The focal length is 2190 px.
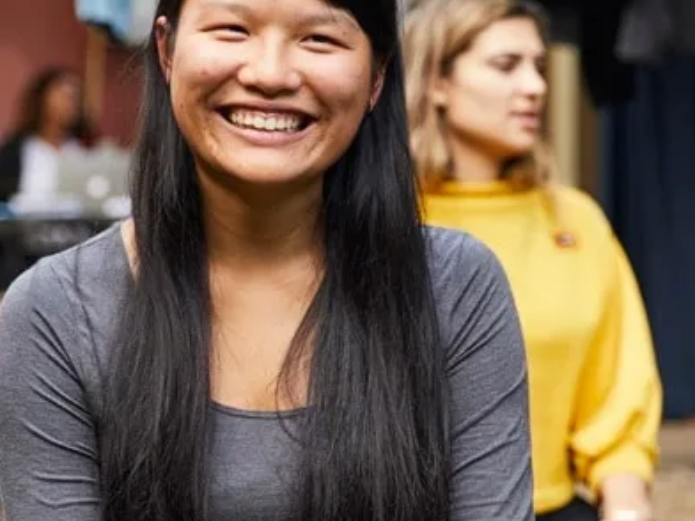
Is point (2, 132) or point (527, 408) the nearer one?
point (527, 408)

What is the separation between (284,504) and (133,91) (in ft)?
1.99

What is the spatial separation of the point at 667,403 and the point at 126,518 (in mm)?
4054

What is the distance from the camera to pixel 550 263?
3.69m

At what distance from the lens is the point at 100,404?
2393 millimetres

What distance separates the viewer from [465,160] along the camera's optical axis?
3.76 metres

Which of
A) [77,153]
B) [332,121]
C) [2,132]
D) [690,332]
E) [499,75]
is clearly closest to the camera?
[332,121]

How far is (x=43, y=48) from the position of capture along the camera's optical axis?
12874mm

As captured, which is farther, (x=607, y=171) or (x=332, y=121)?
(x=607, y=171)

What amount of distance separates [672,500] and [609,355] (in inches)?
111

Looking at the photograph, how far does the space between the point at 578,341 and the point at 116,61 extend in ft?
30.8

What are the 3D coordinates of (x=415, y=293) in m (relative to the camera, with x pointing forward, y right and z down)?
(2.45, 0.08, 0.04)

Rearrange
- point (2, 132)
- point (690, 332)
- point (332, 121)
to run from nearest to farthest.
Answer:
point (332, 121)
point (690, 332)
point (2, 132)

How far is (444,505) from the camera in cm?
242

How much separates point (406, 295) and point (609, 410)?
1.31 metres

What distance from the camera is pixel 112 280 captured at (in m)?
2.45

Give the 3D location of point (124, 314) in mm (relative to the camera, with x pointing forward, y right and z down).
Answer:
(2414, -245, 60)

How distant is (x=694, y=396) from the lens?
6232mm

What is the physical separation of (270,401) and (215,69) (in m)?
0.37

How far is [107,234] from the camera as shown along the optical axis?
2510 mm

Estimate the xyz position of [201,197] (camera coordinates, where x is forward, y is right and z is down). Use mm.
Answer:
(2470, -165, -71)

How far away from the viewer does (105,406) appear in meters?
2.39

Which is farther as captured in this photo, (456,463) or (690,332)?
(690,332)
